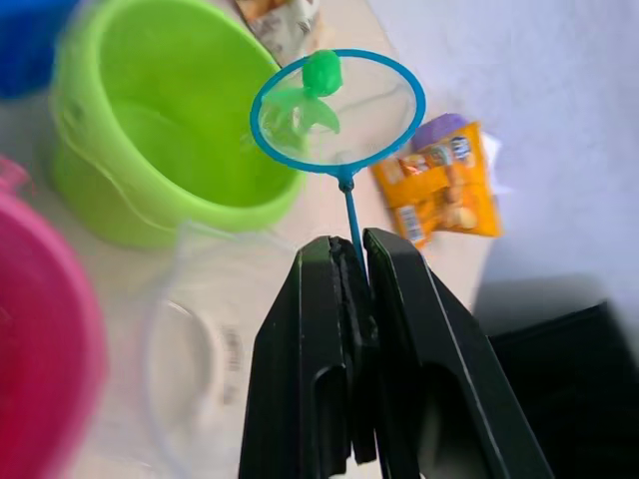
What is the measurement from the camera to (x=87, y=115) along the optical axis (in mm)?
141

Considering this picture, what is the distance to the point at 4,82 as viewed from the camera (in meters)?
0.178

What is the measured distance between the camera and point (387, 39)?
1.842 ft

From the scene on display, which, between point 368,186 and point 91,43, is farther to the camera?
point 368,186

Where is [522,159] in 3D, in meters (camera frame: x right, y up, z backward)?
(0.315, 0.120, -0.604)

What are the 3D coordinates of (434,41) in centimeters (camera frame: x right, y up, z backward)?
(16.2, 27.5, -54.9)

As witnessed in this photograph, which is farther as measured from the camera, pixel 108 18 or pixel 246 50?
pixel 246 50

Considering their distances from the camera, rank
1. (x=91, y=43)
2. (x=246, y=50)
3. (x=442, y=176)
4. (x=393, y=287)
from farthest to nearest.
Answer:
(x=442, y=176) → (x=246, y=50) → (x=91, y=43) → (x=393, y=287)

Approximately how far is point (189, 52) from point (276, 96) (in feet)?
0.219

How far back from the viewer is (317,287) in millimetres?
67

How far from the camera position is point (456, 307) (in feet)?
0.212

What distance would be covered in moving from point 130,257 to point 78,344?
97 millimetres

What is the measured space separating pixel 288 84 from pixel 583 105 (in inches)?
20.32

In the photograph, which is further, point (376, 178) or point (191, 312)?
point (376, 178)

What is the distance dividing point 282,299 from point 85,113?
122 mm

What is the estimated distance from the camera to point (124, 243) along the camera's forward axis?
210 mm

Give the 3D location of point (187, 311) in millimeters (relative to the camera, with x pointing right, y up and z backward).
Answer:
(-74, -42, -217)

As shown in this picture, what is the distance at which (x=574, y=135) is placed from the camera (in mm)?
548

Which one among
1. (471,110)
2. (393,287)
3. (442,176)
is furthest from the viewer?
(471,110)

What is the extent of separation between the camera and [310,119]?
0.166 m

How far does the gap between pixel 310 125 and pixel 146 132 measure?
0.377 feet

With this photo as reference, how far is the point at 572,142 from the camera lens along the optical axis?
0.555m

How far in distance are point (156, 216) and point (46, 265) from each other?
1.75 inches
